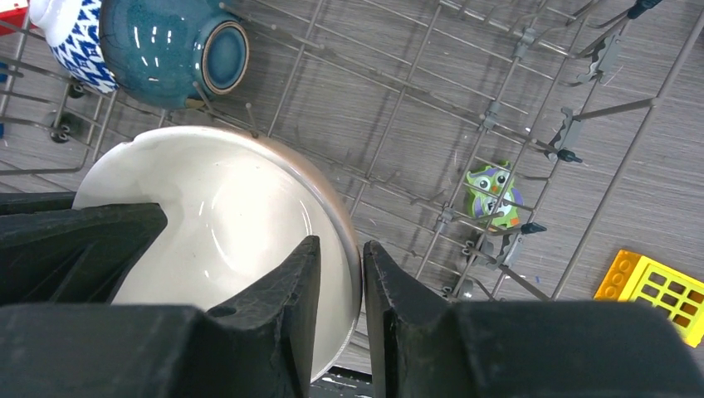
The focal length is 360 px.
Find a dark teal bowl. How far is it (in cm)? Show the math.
Position in the image: (174, 43)
Edges: (104, 54), (248, 54)
Apparent size = 248 − 104 = 144 px
Physical size ≈ 11.0 cm
Depth = focal length × physical size ÷ apparent size = 360 × 11.0 ÷ 144 = 27.5 cm
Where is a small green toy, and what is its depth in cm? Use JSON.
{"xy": [487, 177], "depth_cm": 37.6}
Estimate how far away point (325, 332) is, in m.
0.156
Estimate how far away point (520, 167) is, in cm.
39.1
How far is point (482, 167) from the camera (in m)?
0.380
